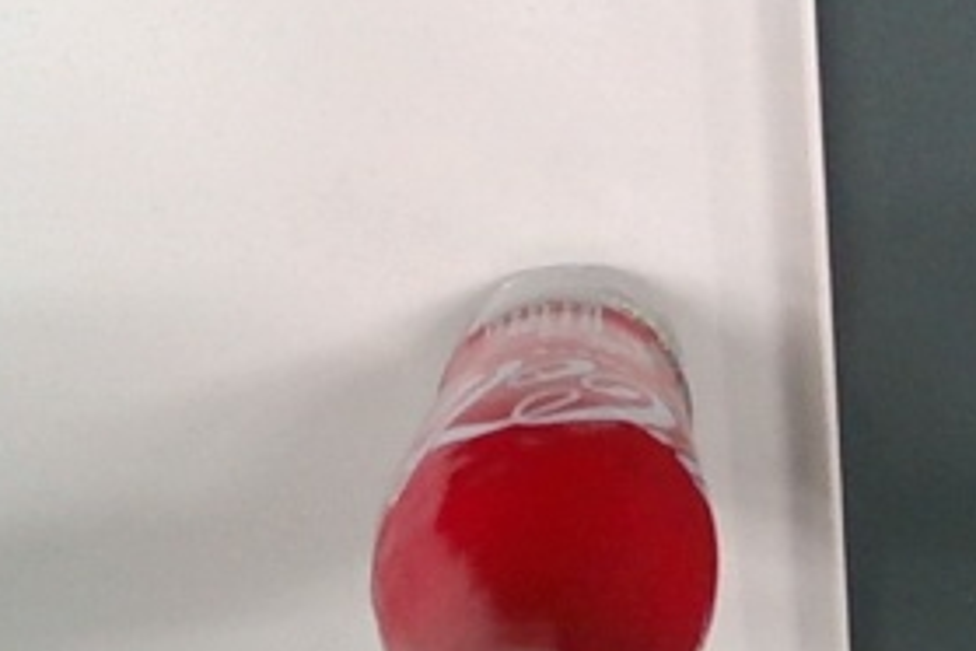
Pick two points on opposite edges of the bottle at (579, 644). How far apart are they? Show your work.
Actual span ≈ 4.1 cm
Edges: (386, 644), (701, 644)
Apparent span = 701 - 386 = 315 px
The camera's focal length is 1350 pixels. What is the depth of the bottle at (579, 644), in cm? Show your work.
Depth = focal length × actual span / apparent span = 1350 × 4.1 / 315 = 17.6 cm
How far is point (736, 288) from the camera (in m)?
0.314
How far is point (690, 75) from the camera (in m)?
0.302
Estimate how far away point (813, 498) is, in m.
0.325
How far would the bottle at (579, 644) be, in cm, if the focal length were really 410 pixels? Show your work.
Depth = focal length × actual span / apparent span = 410 × 4.1 / 315 = 5.3 cm
